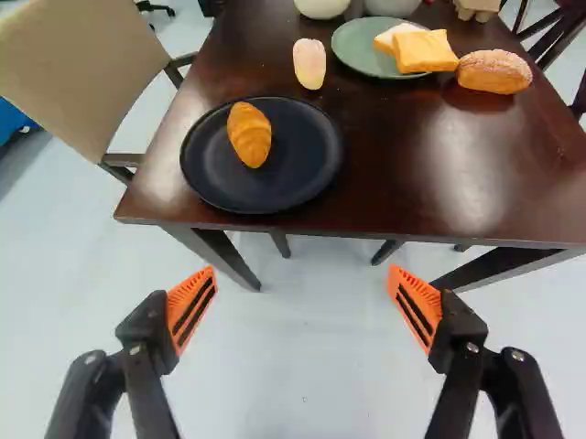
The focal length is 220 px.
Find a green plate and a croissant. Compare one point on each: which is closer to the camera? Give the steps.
Green plate: at (357, 55), depth ≈ 47.1 cm
Croissant: at (249, 135), depth ≈ 31.8 cm
Comparison: 31.8 < 47.1
Closer: croissant
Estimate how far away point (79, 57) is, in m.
0.472
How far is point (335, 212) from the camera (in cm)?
30.4
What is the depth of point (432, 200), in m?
0.312
